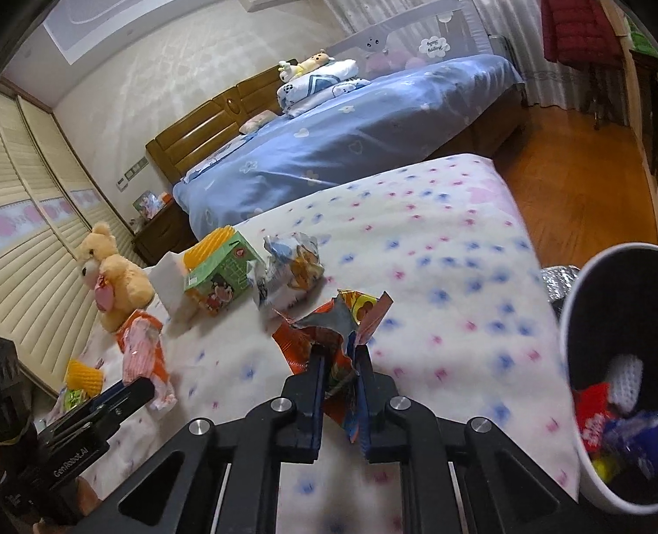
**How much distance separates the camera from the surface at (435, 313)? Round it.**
The surface at (435, 313) sits about 15cm away.

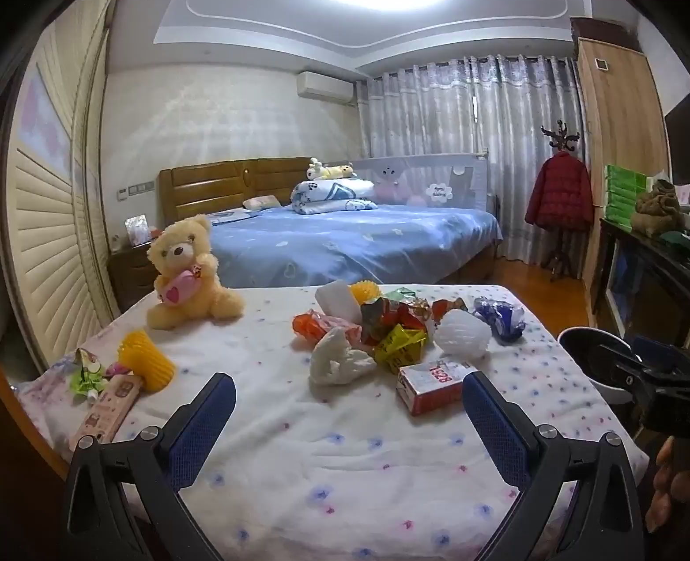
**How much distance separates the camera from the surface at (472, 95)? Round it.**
The surface at (472, 95) sits about 212cm away.

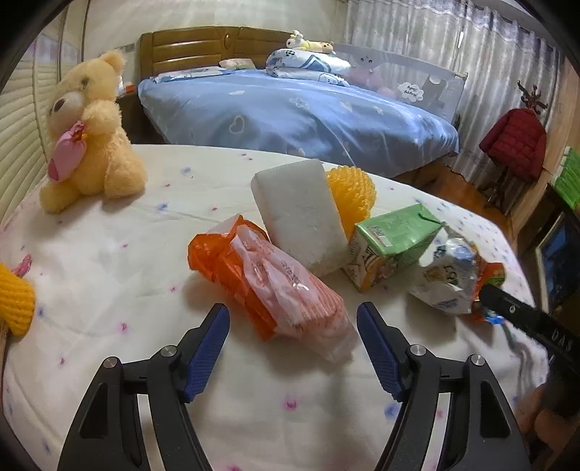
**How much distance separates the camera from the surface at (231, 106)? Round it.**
The surface at (231, 106) sits about 36cm away.

